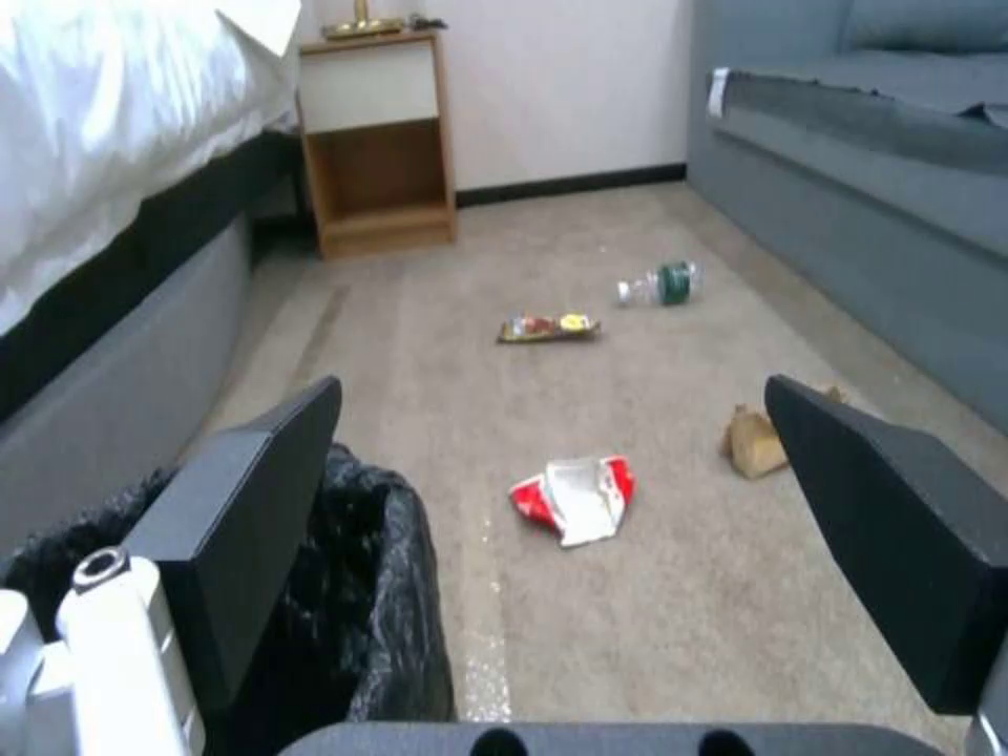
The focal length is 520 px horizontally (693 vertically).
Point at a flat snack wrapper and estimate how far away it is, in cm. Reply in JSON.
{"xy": [550, 328], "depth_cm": 103.6}
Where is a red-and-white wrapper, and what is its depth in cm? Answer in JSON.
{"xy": [575, 498], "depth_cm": 65.2}
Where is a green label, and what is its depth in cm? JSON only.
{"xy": [667, 286], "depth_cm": 108.8}
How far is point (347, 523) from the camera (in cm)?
29.2
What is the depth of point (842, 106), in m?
0.934
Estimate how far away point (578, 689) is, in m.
0.491
